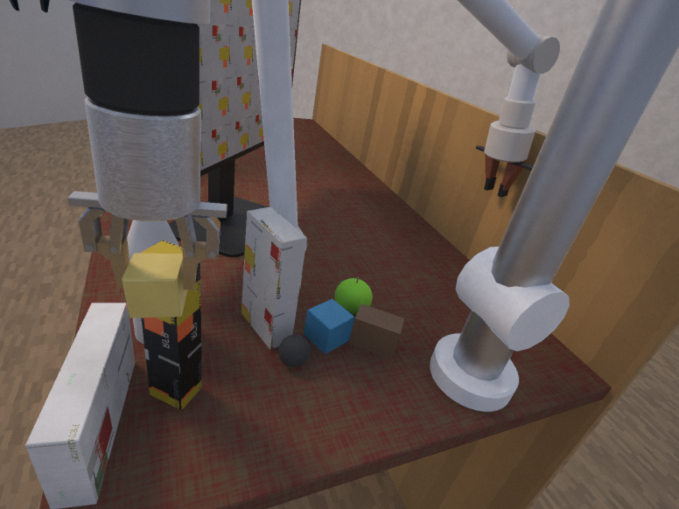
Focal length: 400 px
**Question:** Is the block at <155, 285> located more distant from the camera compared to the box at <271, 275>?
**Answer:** no

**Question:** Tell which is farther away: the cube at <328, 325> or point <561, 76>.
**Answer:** point <561, 76>

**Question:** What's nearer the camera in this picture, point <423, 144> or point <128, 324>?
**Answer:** point <128, 324>

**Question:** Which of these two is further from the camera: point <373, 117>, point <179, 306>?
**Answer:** point <373, 117>

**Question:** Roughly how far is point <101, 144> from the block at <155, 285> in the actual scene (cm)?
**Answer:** around 10.1 cm

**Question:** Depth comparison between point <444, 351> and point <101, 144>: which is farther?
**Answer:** point <444, 351>

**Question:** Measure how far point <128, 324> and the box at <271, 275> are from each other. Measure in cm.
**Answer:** around 17.3 cm

